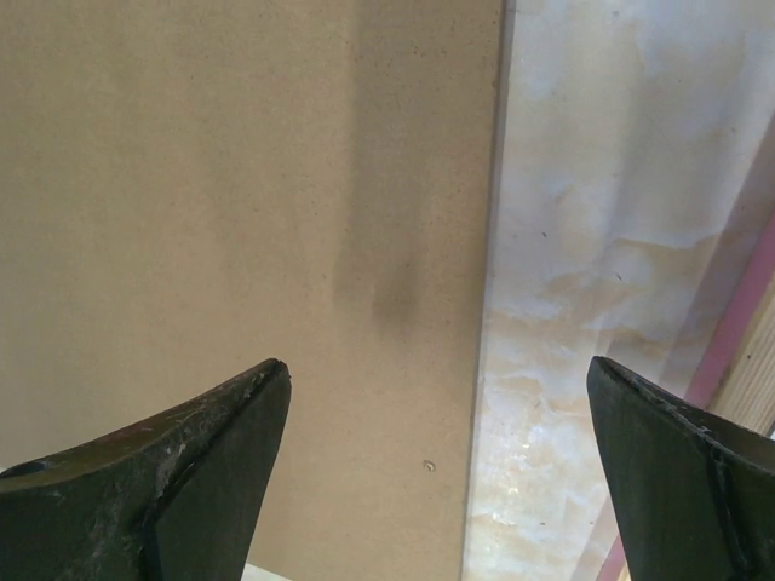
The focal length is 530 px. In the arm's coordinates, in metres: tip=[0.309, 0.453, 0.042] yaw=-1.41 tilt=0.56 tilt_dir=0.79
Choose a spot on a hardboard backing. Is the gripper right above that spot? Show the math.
Hardboard backing: at (214, 157)
Where the gripper would land: (458, 338)
Error right in the image ≈ -0.082 m
Error up in the image ≈ 0.051 m
Image right, in the arm's axes = (cos(yaw), sin(yaw)) = (cos(-1.41), sin(-1.41)) = (0.160, -0.987)
Image up, in the arm's axes = (-sin(yaw), cos(yaw)) = (0.987, 0.160)
Move = error right × image right + error up × image up = -0.082 × (0.160, -0.987) + 0.051 × (0.987, 0.160) = (0.037, 0.089) m
Target = tip + move = (0.309, 0.453) + (0.037, 0.089) = (0.346, 0.542) m
Distance to move = √(0.037² + 0.089²) = 0.096 m
Lined up (within 0.02 m)? 0.096 ≥ 0.02, so no
